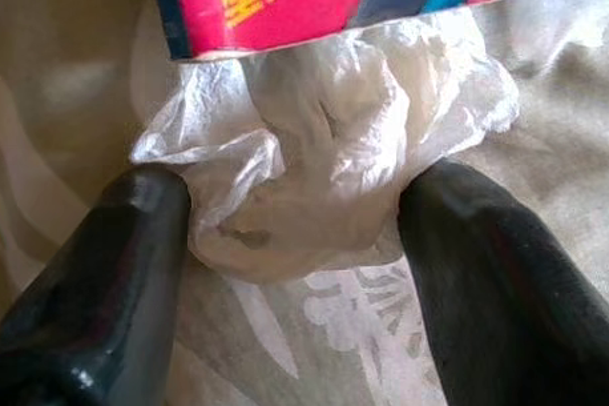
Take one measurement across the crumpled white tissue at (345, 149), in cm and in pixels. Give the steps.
True size ≈ 6.7 cm
Opposite edges: (186, 182), (517, 114)
Size in the image = √((517 − 186)² + (182 − 114)²) = 338 px
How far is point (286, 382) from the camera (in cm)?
12.8
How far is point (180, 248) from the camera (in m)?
0.091
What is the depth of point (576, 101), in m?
0.113
